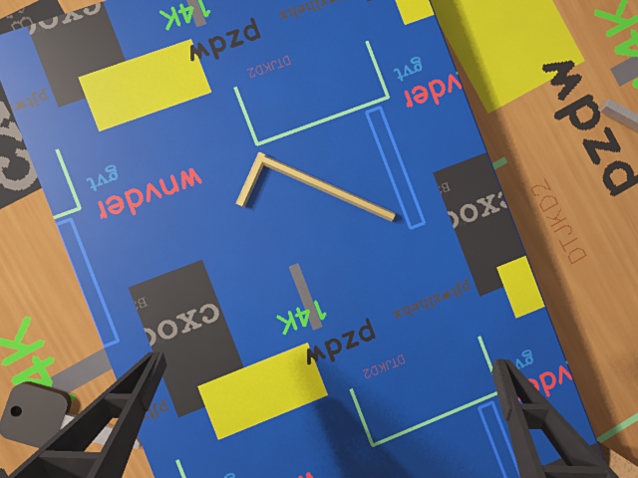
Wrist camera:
the book at (x=299, y=271) left-right relation to gripper: Left.
forward distance from the gripper tips along the tool axis to the book at (x=299, y=271): 0.045 meters.
end effector lateral offset to the hex key at (x=309, y=181): Left: 0.010 meters.
